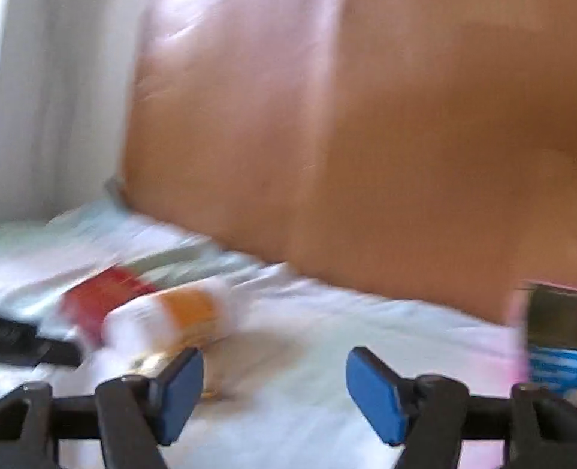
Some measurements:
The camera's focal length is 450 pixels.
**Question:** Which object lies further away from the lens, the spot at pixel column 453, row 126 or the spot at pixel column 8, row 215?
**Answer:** Of the spot at pixel column 453, row 126 and the spot at pixel column 8, row 215, the one farther from the camera is the spot at pixel column 8, row 215.

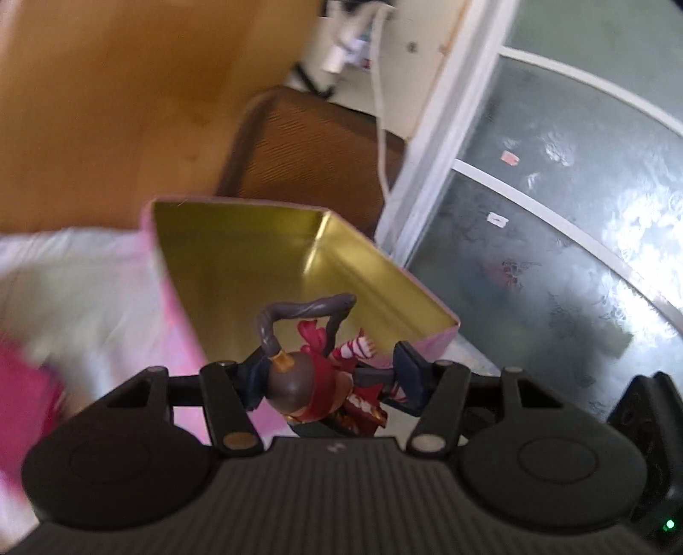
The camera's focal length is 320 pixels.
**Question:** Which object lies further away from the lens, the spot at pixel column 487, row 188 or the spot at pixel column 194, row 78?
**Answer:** Of the spot at pixel column 487, row 188 and the spot at pixel column 194, row 78, the one farther from the camera is the spot at pixel column 487, row 188.

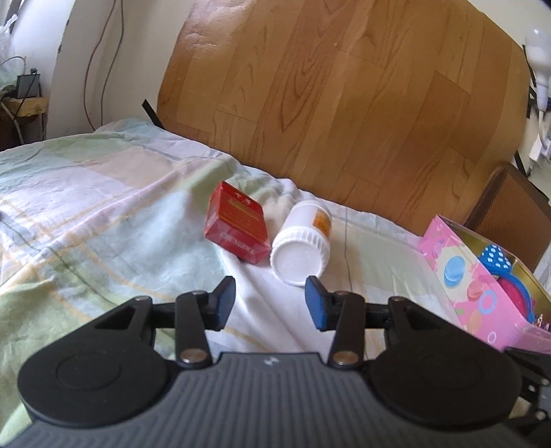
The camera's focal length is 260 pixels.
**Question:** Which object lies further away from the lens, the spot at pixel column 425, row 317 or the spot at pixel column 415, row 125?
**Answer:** Of the spot at pixel column 425, row 317 and the spot at pixel column 415, row 125, the one farther from the camera is the spot at pixel column 415, row 125.

